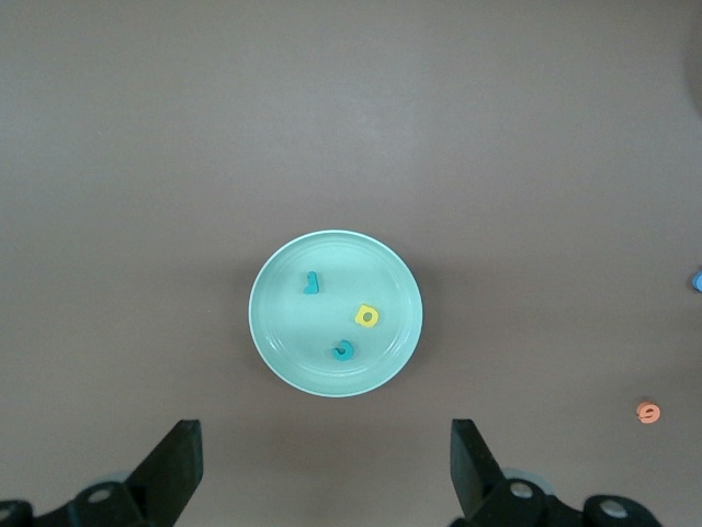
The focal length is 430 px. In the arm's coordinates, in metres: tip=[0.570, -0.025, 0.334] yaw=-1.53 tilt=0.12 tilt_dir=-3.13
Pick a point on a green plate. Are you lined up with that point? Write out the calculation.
Green plate: at (292, 329)
Going straight down, the gripper lands at: (346, 261)
Gap right in the image ≈ -0.066 m
Gap up in the image ≈ -0.081 m
Image right, in the arm's axes = (cos(yaw), sin(yaw)) = (cos(-1.53), sin(-1.53)) = (0.041, -0.999)
Image up, in the arm's axes = (-sin(yaw), cos(yaw)) = (0.999, 0.041)
Move = gap right × image right + gap up × image up = -0.066 × (0.041, -0.999) + (-0.081) × (0.999, 0.041) = (-0.084, 0.063) m
Goal = tip + move = (0.570, -0.025) + (-0.084, 0.063) = (0.486, 0.038) m
Length of the move = √((-0.084)² + 0.063²) = 0.105 m
Lined up (within 0.02 m)? 0.105 ≥ 0.02, so no
